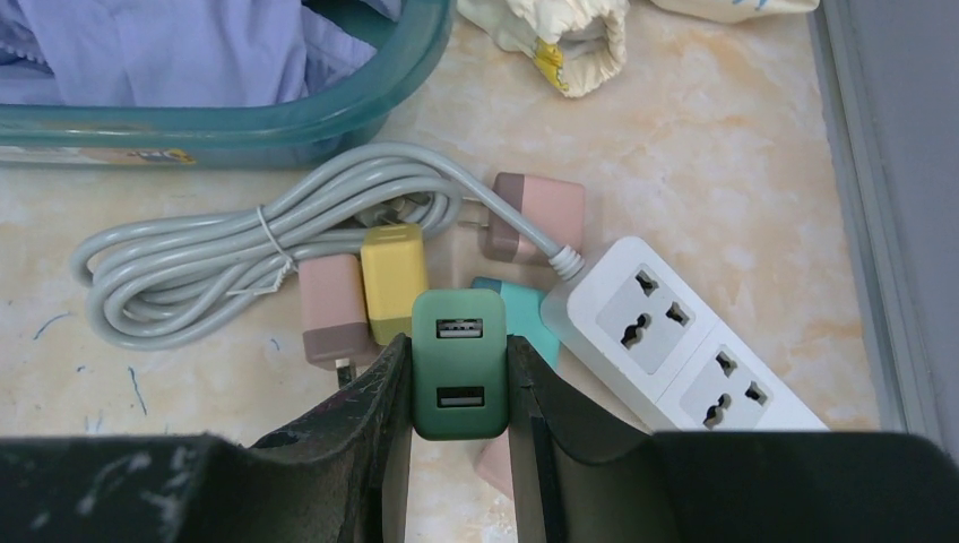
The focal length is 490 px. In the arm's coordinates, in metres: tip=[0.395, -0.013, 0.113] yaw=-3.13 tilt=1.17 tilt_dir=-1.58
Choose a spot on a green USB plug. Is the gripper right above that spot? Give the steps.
Green USB plug: pixel (460, 402)
Spot straight below the gripper: (466, 342)
Offset right in the picture ~ -0.002 m
Offset up in the picture ~ -0.019 m
Picture right, in the arm's axes = (cos(yaw), sin(yaw)) = (cos(-3.13), sin(-3.13)) = (-1.000, -0.012)
Picture up, in the arm's axes = (-sin(yaw), cos(yaw)) = (0.012, -1.000)
Move = offset right * picture right + offset up * picture up = -0.002 * (-1.000, -0.012) + (-0.019) * (0.012, -1.000) = (0.002, 0.019) m
Goal = tip + move = (0.395, -0.013) + (0.002, 0.019) = (0.397, 0.006) m
Distance to move = sqrt(0.002**2 + 0.019**2) = 0.019 m
Lined up (within 0.02 m)? 0.019 < 0.02, so yes
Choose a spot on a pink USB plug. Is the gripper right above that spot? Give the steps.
Pink USB plug: pixel (337, 342)
Spot straight below the gripper: (466, 342)
Offset right in the picture ~ -0.052 m
Offset up in the picture ~ 0.009 m
Picture right, in the arm's axes = (cos(yaw), sin(yaw)) = (cos(-3.13), sin(-3.13)) = (-1.000, -0.012)
Picture up, in the arm's axes = (-sin(yaw), cos(yaw)) = (0.012, -1.000)
Move = offset right * picture right + offset up * picture up = -0.052 * (-1.000, -0.012) + 0.009 * (0.012, -1.000) = (0.052, -0.008) m
Goal = tip + move = (0.395, -0.013) + (0.052, -0.008) = (0.447, -0.021) m
Distance to move = sqrt(0.052**2 + (-0.008)**2) = 0.053 m
Lined up (within 0.02 m)? 0.053 >= 0.02, so no
